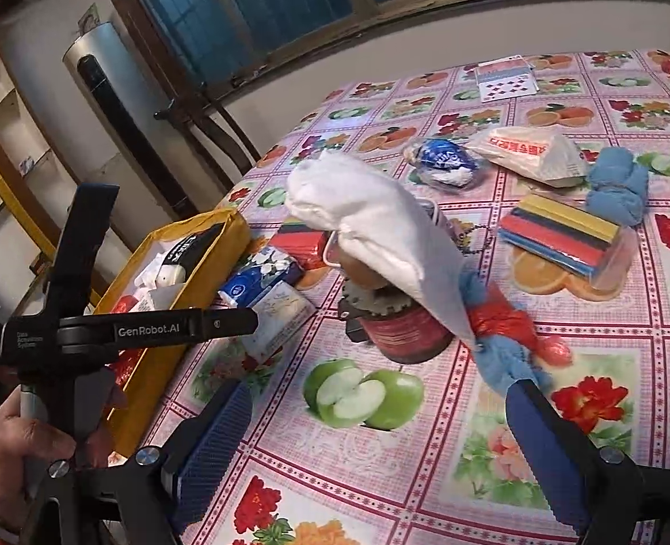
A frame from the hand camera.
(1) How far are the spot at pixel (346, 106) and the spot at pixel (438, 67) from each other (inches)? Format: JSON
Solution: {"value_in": 32.6}
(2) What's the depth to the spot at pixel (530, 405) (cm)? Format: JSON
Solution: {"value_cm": 8.5}
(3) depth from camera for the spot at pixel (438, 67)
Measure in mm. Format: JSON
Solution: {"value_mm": 1205}
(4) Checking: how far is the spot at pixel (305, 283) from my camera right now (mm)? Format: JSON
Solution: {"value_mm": 332}
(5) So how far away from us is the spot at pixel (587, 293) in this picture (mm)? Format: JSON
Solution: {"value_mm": 185}
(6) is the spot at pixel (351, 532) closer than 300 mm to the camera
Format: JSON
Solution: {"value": true}
